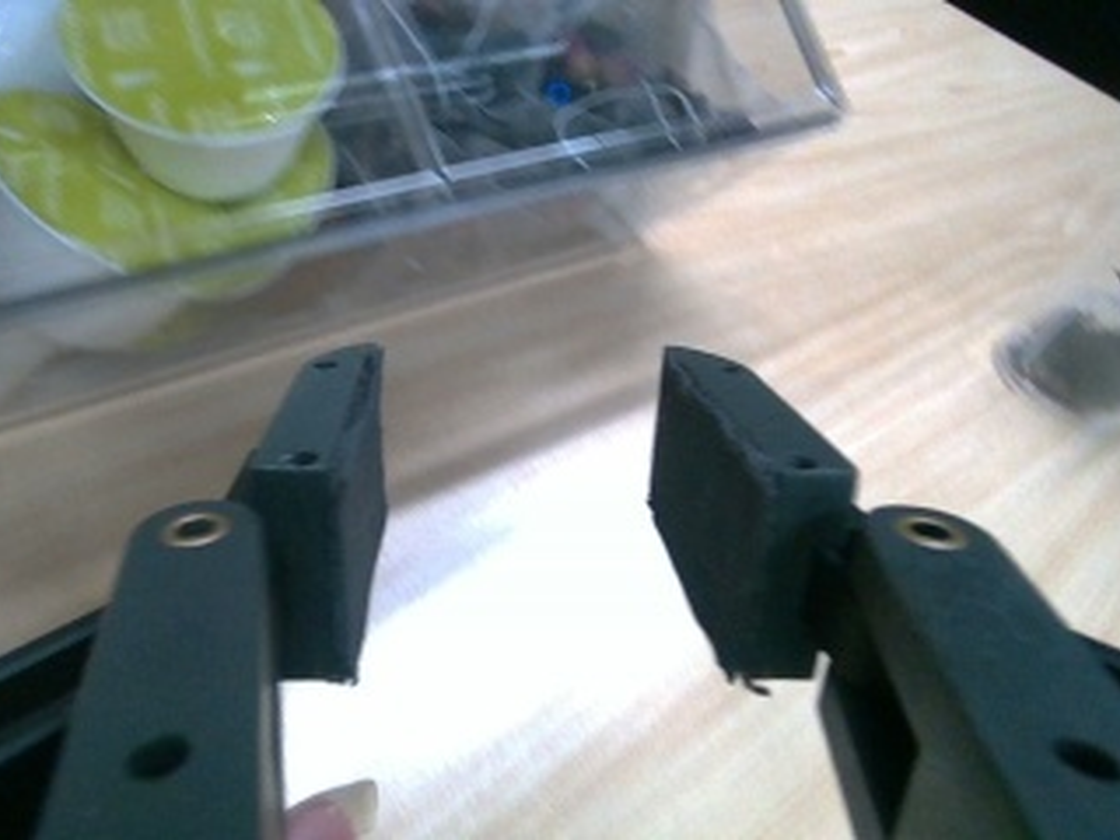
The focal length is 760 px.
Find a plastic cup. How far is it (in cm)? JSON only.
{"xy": [211, 75], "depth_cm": 14.3}
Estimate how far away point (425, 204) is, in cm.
16.5
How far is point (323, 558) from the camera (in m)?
0.080
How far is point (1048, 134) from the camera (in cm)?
41.1
